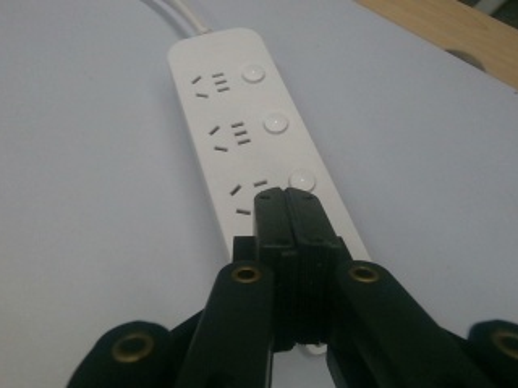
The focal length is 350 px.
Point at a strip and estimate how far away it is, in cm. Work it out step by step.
Position in the image: (251, 122)
Opposite edges: (206, 183), (308, 134)
Apparent size = √((308 - 206)² + (183 - 134)²) = 113 px
Physical size ≈ 6.7 cm
Distance = focal length · physical size / apparent size = 350 · 6.7 / 113 = 20.8 cm
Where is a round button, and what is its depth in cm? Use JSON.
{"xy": [301, 178], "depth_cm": 19.2}
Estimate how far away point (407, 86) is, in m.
0.265
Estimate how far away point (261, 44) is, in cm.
23.7
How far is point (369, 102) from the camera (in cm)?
25.8
